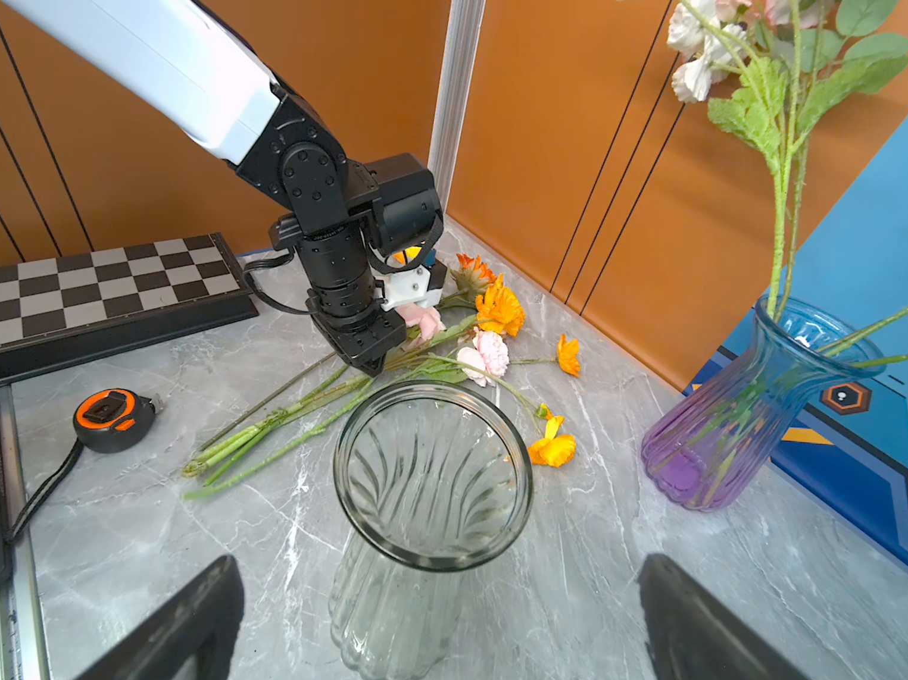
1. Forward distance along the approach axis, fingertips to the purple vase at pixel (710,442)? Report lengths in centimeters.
Around 26.9 centimeters
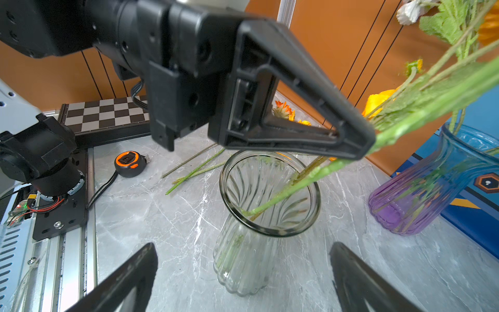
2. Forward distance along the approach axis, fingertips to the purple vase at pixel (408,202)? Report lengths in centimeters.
Around 21.2 centimeters
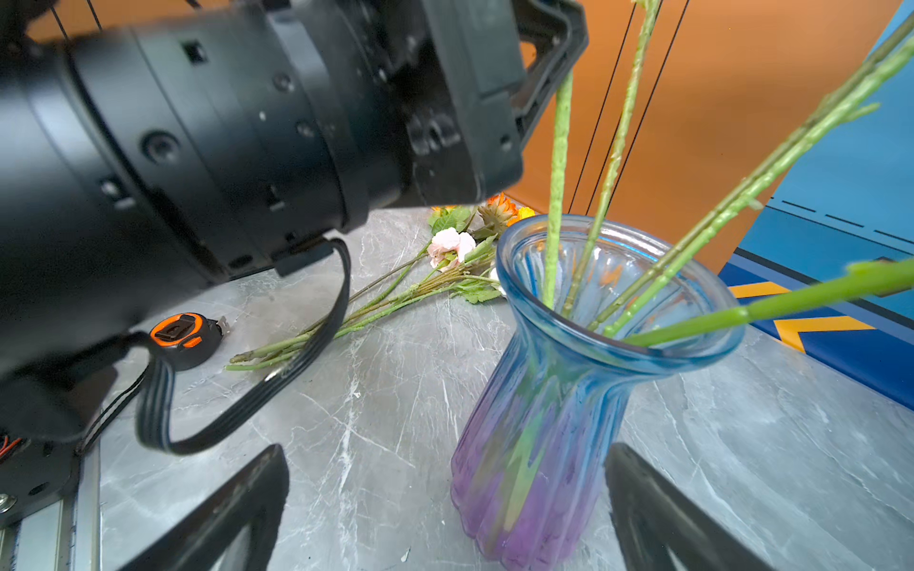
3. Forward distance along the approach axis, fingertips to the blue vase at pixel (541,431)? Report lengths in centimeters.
Around 5.3 centimeters
